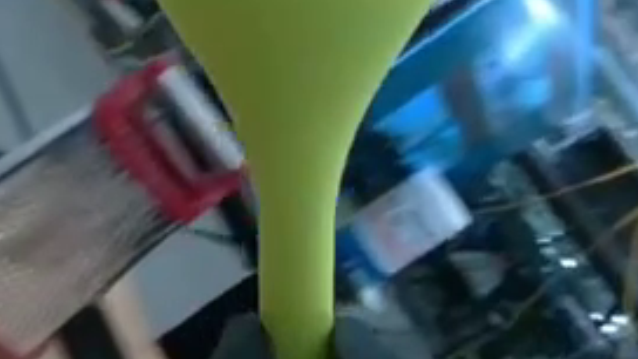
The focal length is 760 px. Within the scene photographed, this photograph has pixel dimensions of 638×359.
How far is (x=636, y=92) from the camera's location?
14.174ft

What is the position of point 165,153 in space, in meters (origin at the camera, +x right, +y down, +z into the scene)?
(-0.113, -0.019, 0.550)

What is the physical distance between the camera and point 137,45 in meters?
4.594

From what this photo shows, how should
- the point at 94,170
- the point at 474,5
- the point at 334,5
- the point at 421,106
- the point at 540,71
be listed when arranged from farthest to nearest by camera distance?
1. the point at 540,71
2. the point at 421,106
3. the point at 474,5
4. the point at 94,170
5. the point at 334,5

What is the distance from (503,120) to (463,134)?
0.085m

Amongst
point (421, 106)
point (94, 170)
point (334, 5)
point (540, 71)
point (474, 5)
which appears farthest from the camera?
point (540, 71)

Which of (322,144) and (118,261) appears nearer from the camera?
(322,144)

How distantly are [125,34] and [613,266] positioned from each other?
3037 millimetres

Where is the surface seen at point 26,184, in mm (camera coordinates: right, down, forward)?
(-214, 3, 537)

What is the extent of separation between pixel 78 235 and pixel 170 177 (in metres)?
0.081

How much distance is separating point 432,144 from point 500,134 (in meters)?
0.173

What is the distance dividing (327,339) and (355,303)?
102.9 centimetres

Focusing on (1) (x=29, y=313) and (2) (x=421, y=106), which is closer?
(1) (x=29, y=313)

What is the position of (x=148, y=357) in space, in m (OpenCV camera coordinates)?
(-0.184, 0.192, 0.797)

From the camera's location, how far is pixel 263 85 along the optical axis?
95 mm

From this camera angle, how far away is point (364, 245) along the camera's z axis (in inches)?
45.12

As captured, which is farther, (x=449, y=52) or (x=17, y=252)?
(x=449, y=52)

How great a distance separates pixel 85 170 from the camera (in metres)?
0.535

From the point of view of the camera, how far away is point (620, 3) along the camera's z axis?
166.69 inches

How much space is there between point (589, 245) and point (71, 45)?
2.988 meters

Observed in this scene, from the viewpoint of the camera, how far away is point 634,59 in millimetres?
4266

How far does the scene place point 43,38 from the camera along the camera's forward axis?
3.808m

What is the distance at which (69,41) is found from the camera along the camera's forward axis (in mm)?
4168
